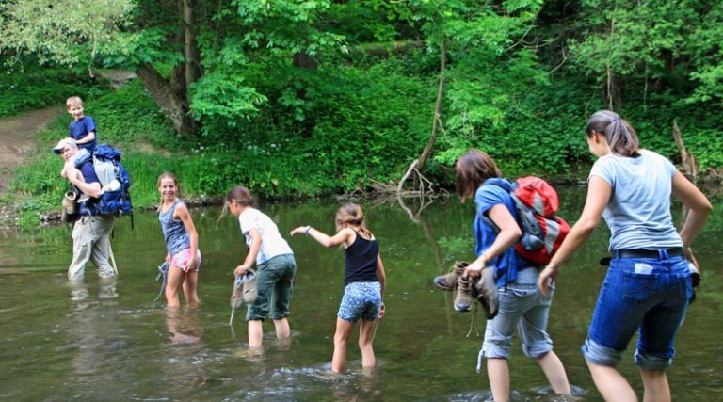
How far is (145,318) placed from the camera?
346 inches

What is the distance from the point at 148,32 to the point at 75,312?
13164 mm

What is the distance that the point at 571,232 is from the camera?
4.57 meters

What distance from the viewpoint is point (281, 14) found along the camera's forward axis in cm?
1967

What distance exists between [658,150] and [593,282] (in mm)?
15596

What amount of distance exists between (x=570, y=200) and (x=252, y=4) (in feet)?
29.0

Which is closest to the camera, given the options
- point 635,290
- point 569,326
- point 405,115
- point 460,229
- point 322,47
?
point 635,290

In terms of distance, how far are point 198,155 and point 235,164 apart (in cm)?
124

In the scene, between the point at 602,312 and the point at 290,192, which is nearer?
the point at 602,312

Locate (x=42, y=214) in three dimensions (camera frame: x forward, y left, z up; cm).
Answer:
(1811, 694, -29)

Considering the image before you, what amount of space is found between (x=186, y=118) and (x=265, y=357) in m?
17.0

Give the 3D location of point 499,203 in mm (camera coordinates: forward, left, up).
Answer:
(5062, -840, -17)

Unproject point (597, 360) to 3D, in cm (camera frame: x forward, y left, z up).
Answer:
(480, -136, -92)

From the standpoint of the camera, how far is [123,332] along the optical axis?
821cm

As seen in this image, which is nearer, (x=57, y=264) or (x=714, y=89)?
(x=57, y=264)

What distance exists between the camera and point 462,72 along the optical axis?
21562 mm

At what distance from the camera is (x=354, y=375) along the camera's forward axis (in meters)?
6.62

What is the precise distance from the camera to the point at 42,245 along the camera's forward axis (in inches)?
568

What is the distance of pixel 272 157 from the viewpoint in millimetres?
22203

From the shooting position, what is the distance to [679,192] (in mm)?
4852

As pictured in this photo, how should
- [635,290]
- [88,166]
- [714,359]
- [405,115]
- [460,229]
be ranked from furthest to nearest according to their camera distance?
[405,115] → [460,229] → [88,166] → [714,359] → [635,290]

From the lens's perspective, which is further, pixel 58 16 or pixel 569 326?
pixel 58 16

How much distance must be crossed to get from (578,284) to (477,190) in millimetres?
5221
